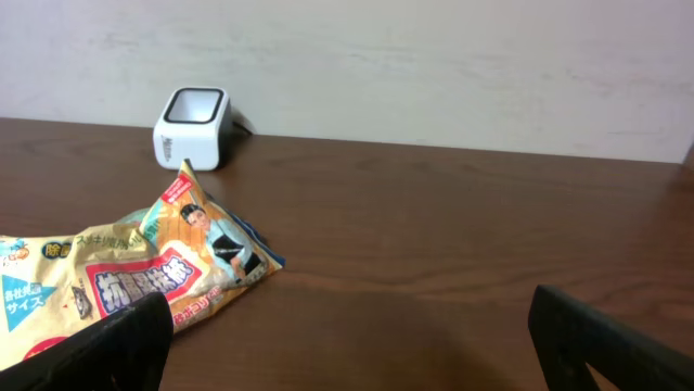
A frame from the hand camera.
<question>If you had to point to where the snack bag located at [191, 254] isn't, would you point right or left of centre?
a: left
b: right</question>
<answer>b: right</answer>
<question>To drag the snack bag located at [191, 254] away from the centre of the photo, which way should it be pulled, left or right?
a: right
b: left</question>
<answer>b: left</answer>
